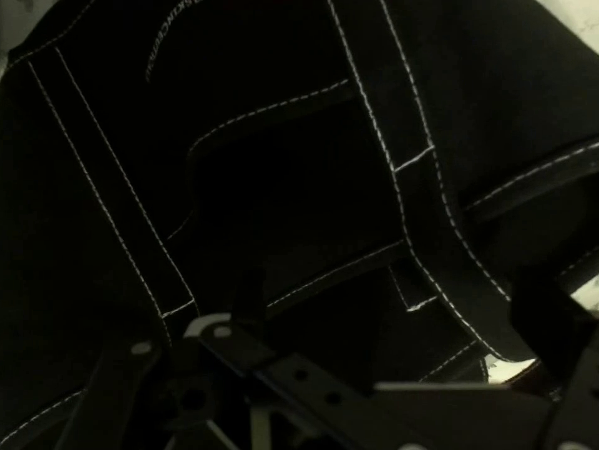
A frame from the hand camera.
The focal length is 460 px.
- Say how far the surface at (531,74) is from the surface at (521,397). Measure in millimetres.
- approx. 142 millimetres
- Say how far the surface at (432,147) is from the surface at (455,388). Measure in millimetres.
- approx. 130 millimetres
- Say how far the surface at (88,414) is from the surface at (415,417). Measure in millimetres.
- approx. 62 millimetres
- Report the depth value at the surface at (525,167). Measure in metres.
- approx. 0.171 metres
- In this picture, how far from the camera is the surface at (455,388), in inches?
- approx. 3.8 inches
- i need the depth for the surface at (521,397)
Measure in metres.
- approx. 0.093 metres
